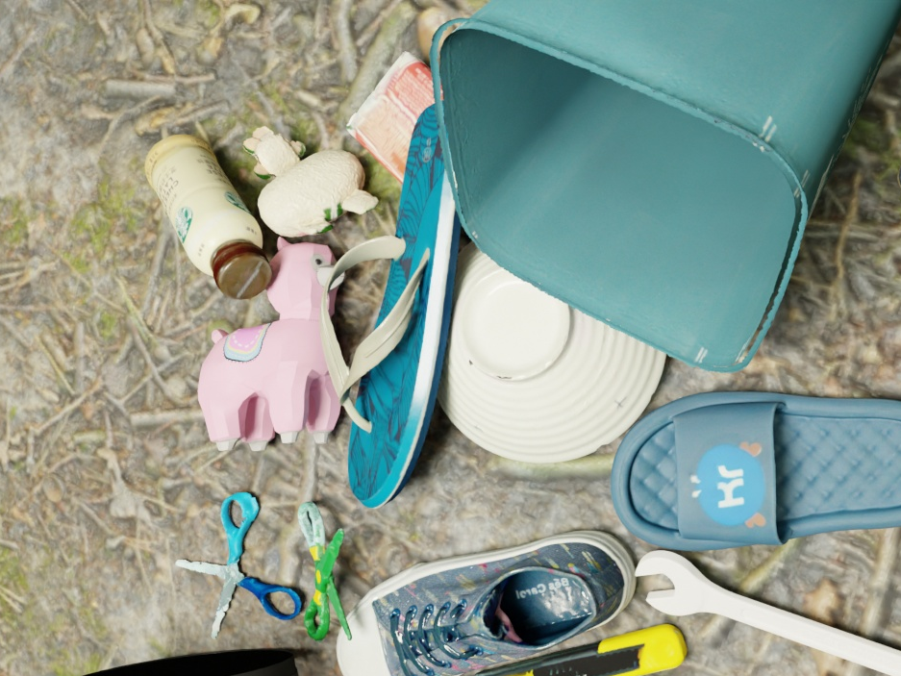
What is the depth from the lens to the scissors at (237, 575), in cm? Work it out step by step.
Opposite edges: (234, 493), (291, 620)
Physical size parallel to the image plane ≈ 11.2 cm
Size in the image = sqrt((291 - 234)^2 + (620 - 493)^2) = 139 px
Focal length ≈ 880 px
Depth = focal length * physical size / size in the image = 880 * 11.2 / 139 = 70.9 cm
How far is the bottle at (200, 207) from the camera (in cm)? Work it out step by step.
Opposite edges: (159, 140), (258, 294)
Physical size parallel to the image plane ≈ 13.9 cm
Size in the image = sqrt((258 - 159)^2 + (294 - 140)^2) = 183 px
Depth = focal length * physical size / size in the image = 880 * 13.9 / 183 = 66.8 cm
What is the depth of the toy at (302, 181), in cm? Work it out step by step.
Opposite edges: (257, 200), (378, 201)
Physical size parallel to the image plane ≈ 9.2 cm
Size in the image = sqrt((378 - 257)^2 + (201 - 200)^2) = 121 px
Depth = focal length * physical size / size in the image = 880 * 9.2 / 121 = 66.9 cm
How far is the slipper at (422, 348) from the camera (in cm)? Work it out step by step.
Opposite edges: (435, 107), (358, 500)
Physical size parallel to the image plane ≈ 27.4 cm
Size in the image = sqrt((435 - 358)^2 + (500 - 107)^2) = 400 px
Depth = focal length * physical size / size in the image = 880 * 27.4 / 400 = 60.3 cm
